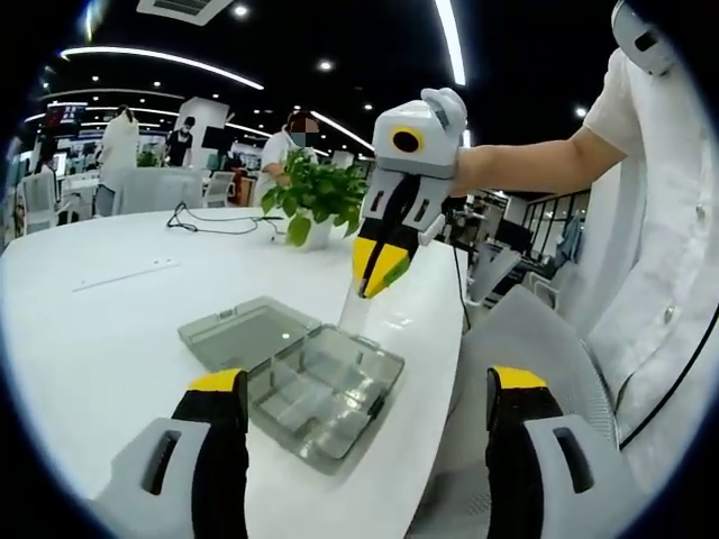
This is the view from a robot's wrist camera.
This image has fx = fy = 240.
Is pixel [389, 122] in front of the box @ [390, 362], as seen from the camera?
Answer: yep
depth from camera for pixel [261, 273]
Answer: roughly 19.1 inches
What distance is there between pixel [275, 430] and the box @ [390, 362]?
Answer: roughly 6.1 inches
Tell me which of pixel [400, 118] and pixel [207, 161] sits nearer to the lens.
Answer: pixel [400, 118]
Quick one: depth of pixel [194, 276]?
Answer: roughly 14.9 inches
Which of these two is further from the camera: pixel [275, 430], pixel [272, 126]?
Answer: pixel [272, 126]
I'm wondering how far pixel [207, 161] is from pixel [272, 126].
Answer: roughly 96.4 inches
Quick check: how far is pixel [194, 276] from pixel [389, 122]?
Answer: roughly 17.1 inches
